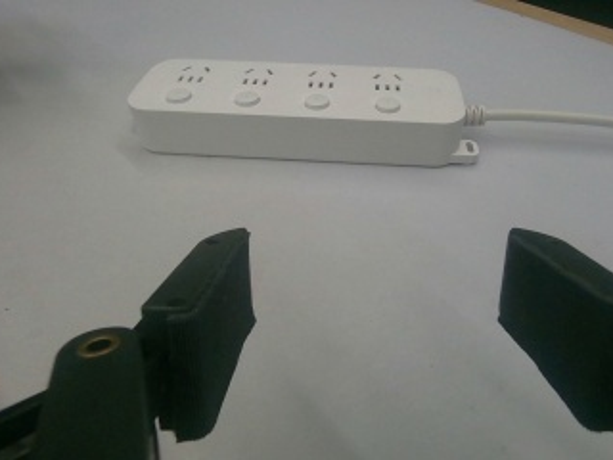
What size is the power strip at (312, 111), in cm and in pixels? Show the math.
Real span ≈ 19.5 cm
Opposite edges: (128, 103), (463, 119)
Apparent span = √((463 − 128)² + (119 − 103)²) = 335 px
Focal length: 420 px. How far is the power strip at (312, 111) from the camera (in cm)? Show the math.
Depth = focal length × real span / apparent span = 420 × 19.5 / 335 = 24.4 cm
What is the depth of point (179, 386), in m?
0.069
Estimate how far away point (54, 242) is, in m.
0.211
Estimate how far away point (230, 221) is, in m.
0.222
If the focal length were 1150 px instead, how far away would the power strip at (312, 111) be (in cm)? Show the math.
Depth = focal length × real span / apparent span = 1150 × 19.5 / 335 = 66.9 cm
